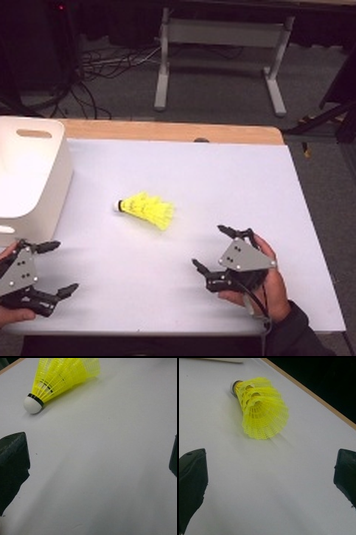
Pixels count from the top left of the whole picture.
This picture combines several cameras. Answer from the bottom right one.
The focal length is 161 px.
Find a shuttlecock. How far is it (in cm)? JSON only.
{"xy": [259, 408], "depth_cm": 24.6}
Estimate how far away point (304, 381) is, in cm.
142.4
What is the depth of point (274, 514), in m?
0.162
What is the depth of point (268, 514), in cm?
15.9
